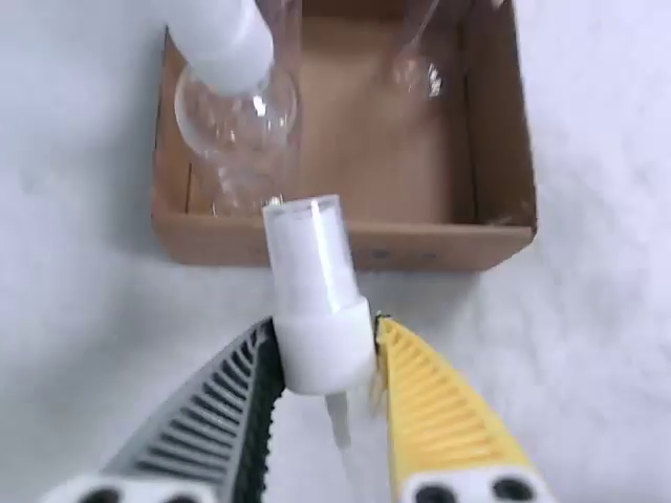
(1) Q: distance between the shallow brown cardboard box located at [502, 135] and the surface at [650, 271]?
Solution: 3.8 in.
(2) Q: distance between the surface at [647, 298] and the surface at [585, 80]?
Solution: 4.5 in.
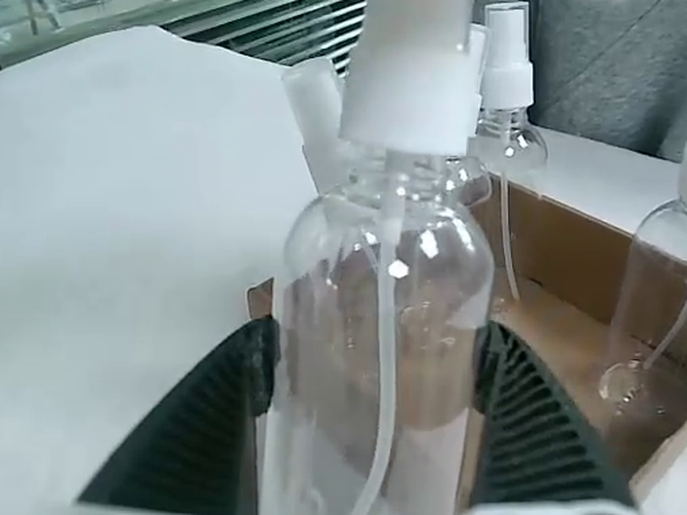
(3) Q: distance between the cardboard box located at [571, 247] and the surface at [98, 254]?
Solution: 10.9 in.
(4) Q: distance between the surface at [411, 306] and the surface at [207, 461]?
Solution: 1.8 in.
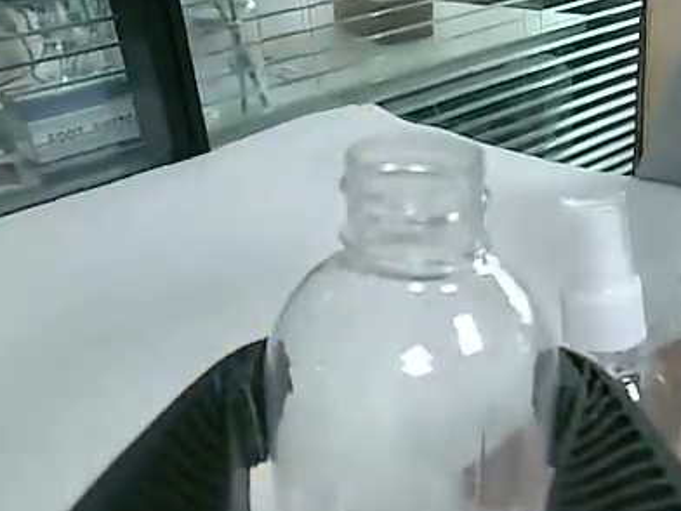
(5) Q: distance between the surface at [46, 407] and the surface at [186, 233]?
Solution: 7.9 in.
(6) Q: distance between the surface at [205, 336] and the surface at [176, 58]?
Solution: 16.8 in.
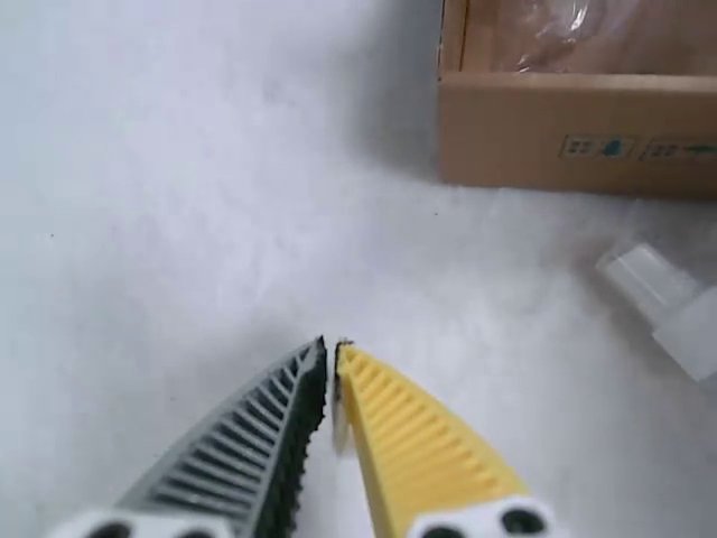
(7) Q: distance between the surface at [176, 111] and the cardboard box located at [515, 135]?
Solution: 5.6 in.
(8) Q: distance between the surface at [683, 457] and the surface at [129, 133]?
Solution: 8.9 in.
